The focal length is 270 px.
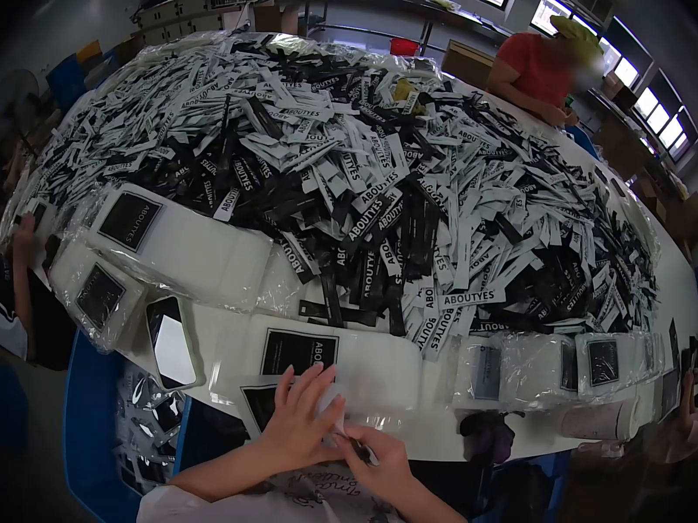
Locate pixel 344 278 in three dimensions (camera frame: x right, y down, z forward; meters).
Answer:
(-0.007, 0.026, 0.415)

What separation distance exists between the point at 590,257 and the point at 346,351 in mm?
505

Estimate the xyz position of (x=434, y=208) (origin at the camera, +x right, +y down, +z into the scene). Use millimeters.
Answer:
(144, -90, 430)

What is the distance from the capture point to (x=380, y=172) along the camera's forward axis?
0.433m

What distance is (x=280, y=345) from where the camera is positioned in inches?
13.85

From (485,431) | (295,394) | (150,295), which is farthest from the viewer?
(150,295)

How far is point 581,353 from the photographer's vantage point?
31.6cm

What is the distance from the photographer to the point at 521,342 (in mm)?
346

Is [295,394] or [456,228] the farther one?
[456,228]

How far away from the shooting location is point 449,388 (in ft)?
1.235

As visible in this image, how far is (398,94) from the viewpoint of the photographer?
0.552 m

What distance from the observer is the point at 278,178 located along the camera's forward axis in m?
0.402

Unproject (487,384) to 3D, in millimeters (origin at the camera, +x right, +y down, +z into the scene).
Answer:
(213, 191, 340)

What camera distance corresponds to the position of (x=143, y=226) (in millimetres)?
308

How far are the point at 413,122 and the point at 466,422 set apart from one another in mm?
607

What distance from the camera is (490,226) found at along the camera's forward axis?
43.4 cm

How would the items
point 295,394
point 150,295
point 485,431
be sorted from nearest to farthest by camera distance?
1. point 295,394
2. point 485,431
3. point 150,295

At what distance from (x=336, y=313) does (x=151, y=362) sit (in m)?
0.324

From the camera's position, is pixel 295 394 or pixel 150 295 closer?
pixel 295 394

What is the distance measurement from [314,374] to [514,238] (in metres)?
0.381

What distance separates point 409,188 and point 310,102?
276mm

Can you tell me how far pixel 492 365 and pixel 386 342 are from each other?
0.600 ft
